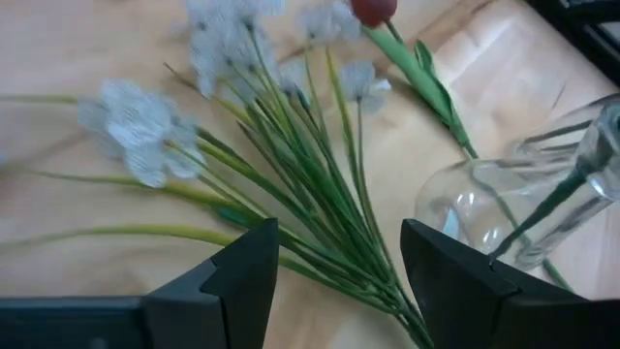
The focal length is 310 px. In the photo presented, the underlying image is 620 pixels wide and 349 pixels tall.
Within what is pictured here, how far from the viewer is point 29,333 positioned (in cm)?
3.5

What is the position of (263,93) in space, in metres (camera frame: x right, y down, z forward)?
(-0.031, -0.053, 0.197)

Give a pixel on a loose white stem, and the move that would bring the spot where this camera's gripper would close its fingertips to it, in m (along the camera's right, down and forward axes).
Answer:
(290, 184), offset (-0.023, -0.015, 0.069)

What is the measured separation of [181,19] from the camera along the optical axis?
225 mm

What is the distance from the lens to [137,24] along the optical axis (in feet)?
0.68

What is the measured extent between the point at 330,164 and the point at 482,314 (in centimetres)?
13.9

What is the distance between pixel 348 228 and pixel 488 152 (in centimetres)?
15.7

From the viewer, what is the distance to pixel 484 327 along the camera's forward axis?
0.06 m

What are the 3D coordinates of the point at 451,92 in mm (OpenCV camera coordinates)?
(122, -75, 274)

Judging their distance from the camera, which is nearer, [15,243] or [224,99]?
[15,243]

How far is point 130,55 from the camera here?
19.4 cm

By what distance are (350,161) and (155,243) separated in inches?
4.83

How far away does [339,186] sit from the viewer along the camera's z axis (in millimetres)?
186

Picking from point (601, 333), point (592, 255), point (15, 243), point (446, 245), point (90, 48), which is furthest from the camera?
point (592, 255)

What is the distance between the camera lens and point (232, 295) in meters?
0.06

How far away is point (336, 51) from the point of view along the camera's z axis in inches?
9.73

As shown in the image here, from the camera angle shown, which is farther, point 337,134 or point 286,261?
point 337,134
